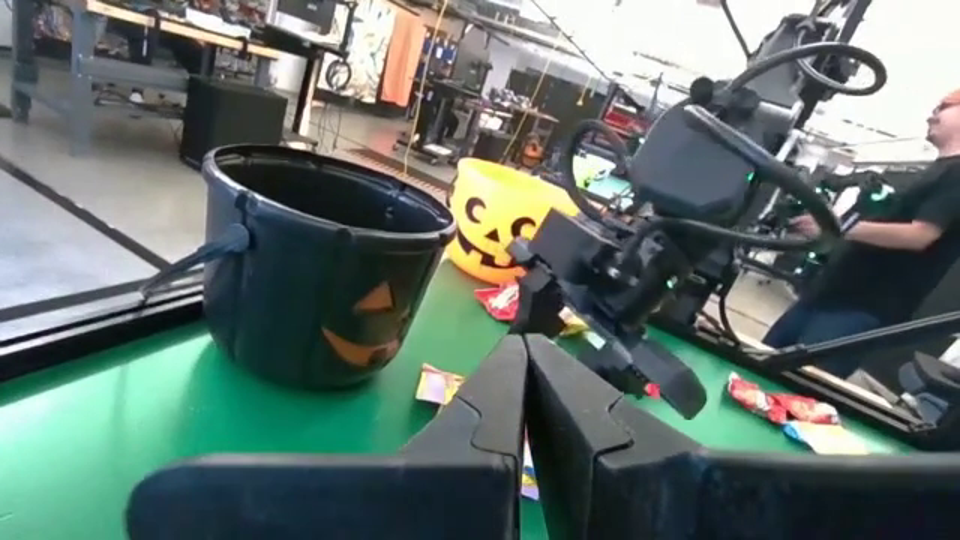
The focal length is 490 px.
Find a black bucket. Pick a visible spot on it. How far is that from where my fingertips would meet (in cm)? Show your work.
Where the fingertips would meet: at (528, 359), depth ≈ 11.0 cm
Black bucket: at (321, 252), depth ≈ 27.3 cm
Forward = object depth − fingertip depth = 27.3 − 11.0 = 16.3 cm
Right of the fingertips ≈ -10.1 cm
Down from the fingertips ≈ -3.1 cm
Distance = √(forward² + right² + down²) = √(16.3² + (-10.1)² + (-3.1)²) = 19.4 cm
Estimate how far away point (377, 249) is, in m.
0.283
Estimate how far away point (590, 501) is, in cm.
6.2
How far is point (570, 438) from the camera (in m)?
0.069
